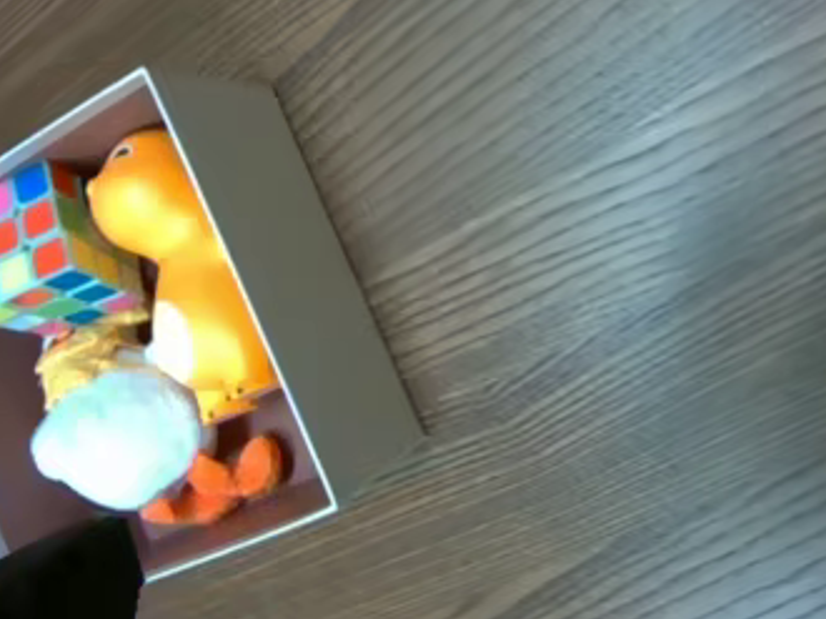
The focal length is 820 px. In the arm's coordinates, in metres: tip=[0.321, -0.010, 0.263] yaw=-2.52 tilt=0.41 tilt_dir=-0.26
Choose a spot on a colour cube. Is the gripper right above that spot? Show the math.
Colour cube: at (48, 279)
Spot straight below the gripper: (681, 274)
Gap right in the picture ≈ -0.272 m
Gap up in the picture ≈ -0.004 m
Picture right, in the arm's axes = (cos(yaw), sin(yaw)) = (cos(-2.52), sin(-2.52)) = (-0.813, -0.582)
Picture up, in the arm's axes = (-sin(yaw), cos(yaw)) = (0.582, -0.813)
Move = gap right * picture right + gap up * picture up = -0.272 * (-0.813, -0.582) + (-0.004) * (0.582, -0.813) = (0.219, 0.162) m
New position = tip + move = (0.321, -0.010) + (0.219, 0.162) = (0.540, 0.152) m
Distance to move = sqrt(0.219^2 + 0.162^2) = 0.272 m
Lined up (within 0.02 m)? 0.272 >= 0.02, so no
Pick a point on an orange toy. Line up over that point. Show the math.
Orange toy: at (209, 352)
Spot straight below the gripper: (681, 274)
Gap right in the picture ≈ -0.193 m
Gap up in the picture ≈ -0.033 m
Picture right, in the arm's axes = (cos(yaw), sin(yaw)) = (cos(-2.52), sin(-2.52)) = (-0.813, -0.582)
Picture up, in the arm's axes = (-sin(yaw), cos(yaw)) = (0.582, -0.813)
Move = gap right * picture right + gap up * picture up = -0.193 * (-0.813, -0.582) + (-0.033) * (0.582, -0.813) = (0.138, 0.139) m
New position = tip + move = (0.321, -0.010) + (0.138, 0.139) = (0.459, 0.129) m
Distance to move = sqrt(0.138^2 + 0.139^2) = 0.196 m
Lined up before the move (within 0.02 m)? 0.196 >= 0.02, so no
